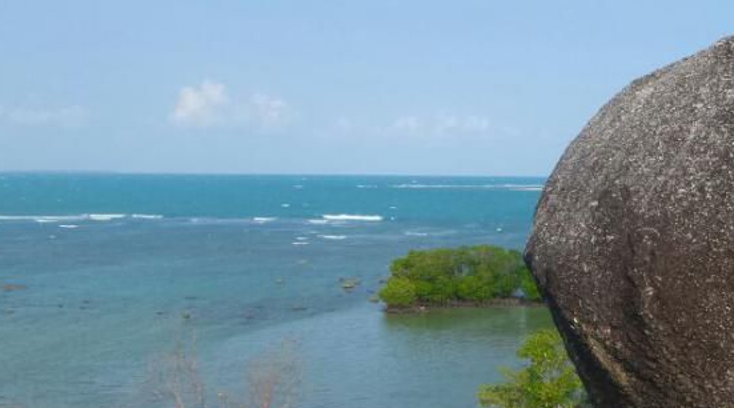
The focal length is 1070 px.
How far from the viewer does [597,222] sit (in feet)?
30.2

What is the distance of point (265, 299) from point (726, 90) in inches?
1998

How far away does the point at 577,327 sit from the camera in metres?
9.30

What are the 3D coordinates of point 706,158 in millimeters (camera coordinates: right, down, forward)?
(2875, -392, 8765)

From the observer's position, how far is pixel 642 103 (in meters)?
9.88

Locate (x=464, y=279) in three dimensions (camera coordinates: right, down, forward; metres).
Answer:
(5.44, 4.19, 59.18)

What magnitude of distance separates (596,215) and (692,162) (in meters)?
0.97

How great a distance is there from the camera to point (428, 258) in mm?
59793

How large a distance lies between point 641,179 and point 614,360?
5.34 ft

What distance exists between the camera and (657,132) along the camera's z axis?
30.7ft

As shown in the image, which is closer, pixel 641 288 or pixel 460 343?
pixel 641 288

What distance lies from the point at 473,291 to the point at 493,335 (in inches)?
431

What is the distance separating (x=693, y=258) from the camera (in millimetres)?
8446

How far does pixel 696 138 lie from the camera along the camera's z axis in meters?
9.00

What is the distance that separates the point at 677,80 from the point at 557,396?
1426 cm

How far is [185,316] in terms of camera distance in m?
50.0

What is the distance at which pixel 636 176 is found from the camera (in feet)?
29.8

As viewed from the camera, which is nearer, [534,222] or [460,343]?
[534,222]

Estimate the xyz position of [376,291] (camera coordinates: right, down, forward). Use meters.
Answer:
(0.64, 5.15, 63.56)

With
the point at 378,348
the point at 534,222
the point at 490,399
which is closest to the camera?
the point at 534,222

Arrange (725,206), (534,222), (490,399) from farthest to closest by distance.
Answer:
(490,399) → (534,222) → (725,206)

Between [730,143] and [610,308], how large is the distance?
1.75 meters

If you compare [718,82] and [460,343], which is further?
[460,343]
